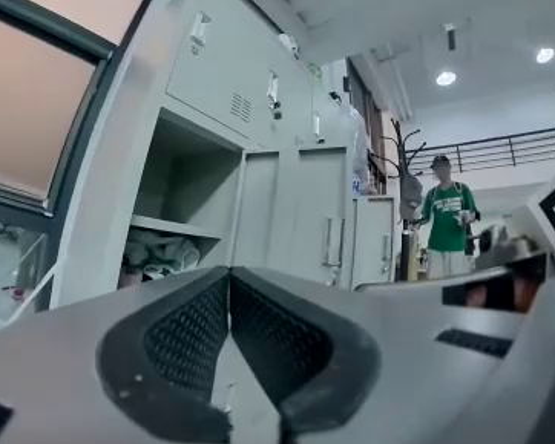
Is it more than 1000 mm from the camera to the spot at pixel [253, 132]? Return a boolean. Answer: false
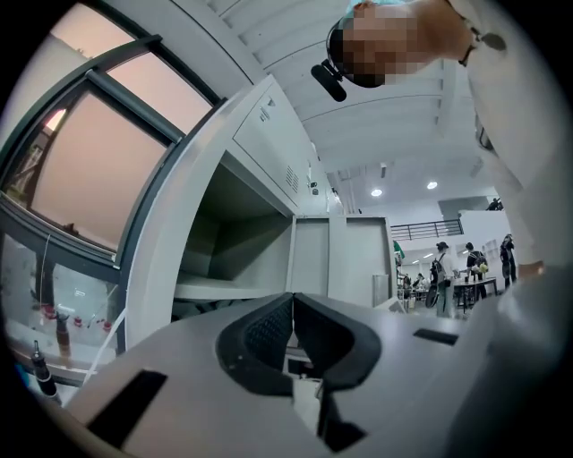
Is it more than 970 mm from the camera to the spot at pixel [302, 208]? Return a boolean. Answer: false
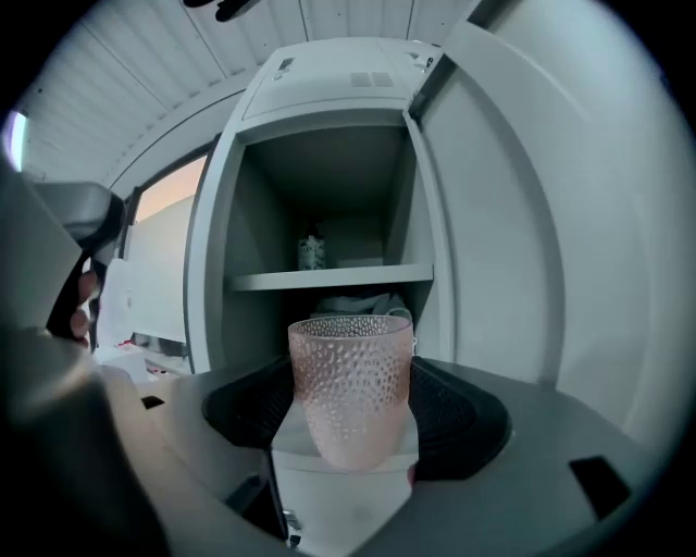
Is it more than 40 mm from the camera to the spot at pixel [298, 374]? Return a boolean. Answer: true
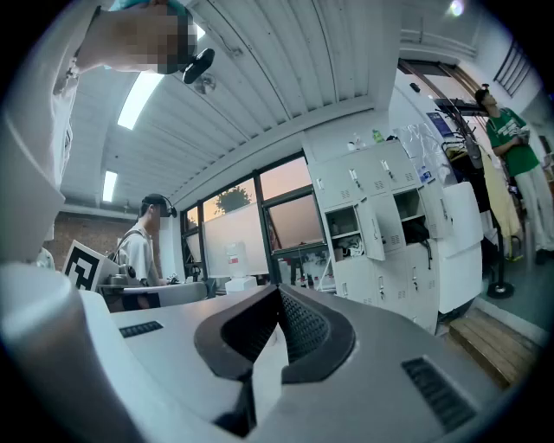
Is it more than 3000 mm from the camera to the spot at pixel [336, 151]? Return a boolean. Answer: false
